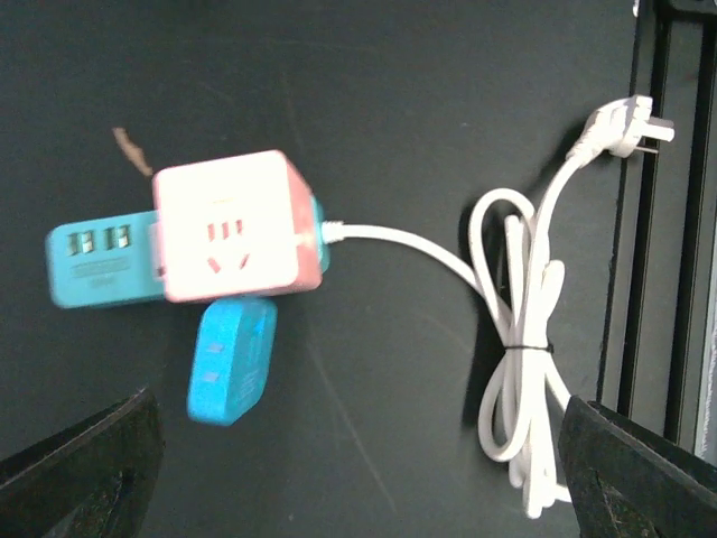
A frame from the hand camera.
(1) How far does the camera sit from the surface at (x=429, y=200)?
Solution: Looks like 0.278m.
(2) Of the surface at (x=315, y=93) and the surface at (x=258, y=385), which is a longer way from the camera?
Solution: The surface at (x=315, y=93) is the more distant one.
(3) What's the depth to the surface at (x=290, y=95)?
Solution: 0.287m from the camera.
